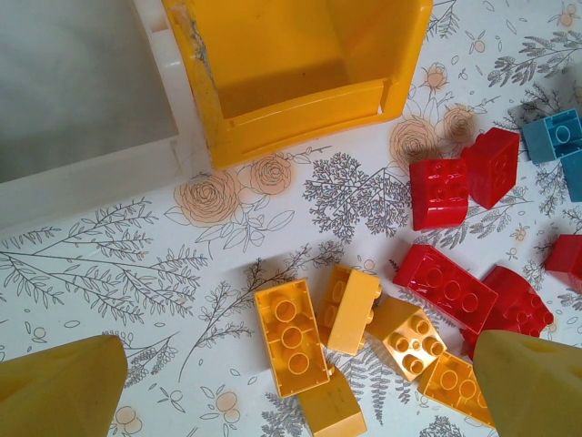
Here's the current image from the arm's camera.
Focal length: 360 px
<question>Estimate the camera's range to the white bin located at <91, 177>.
a: 171 mm
b: 89 mm
c: 628 mm
d: 328 mm</question>
<answer>a</answer>
<question>am i right that point <544, 409> is further from camera than point <97, 110>
a: Yes
b: No</question>
<answer>b</answer>
<question>How far does point <97, 110> sit from the white bin located at <91, 177>?
a: 58 mm
b: 17 mm
c: 31 mm
d: 108 mm</question>
<answer>a</answer>
<question>If you measured straight from the orange-yellow bin located at <291, 114> to the orange-yellow bricks located at <291, 337> with a ruler, what would you get?
a: 248 mm
b: 126 mm</question>
<answer>b</answer>
<question>Check whether the distance from the camera to point <118, 112> is below 300 mm.
a: Yes
b: No</question>
<answer>a</answer>
<question>Depth ordering question: point <568, 146> in front of the orange-yellow bin located at <291, 114> relative to the camera?
a: No
b: Yes</question>
<answer>a</answer>
